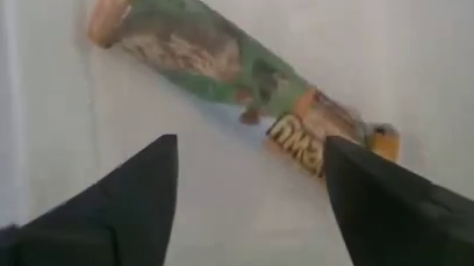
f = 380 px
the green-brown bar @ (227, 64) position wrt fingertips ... 1 cm left, then 2 cm up, then 4 cm forward
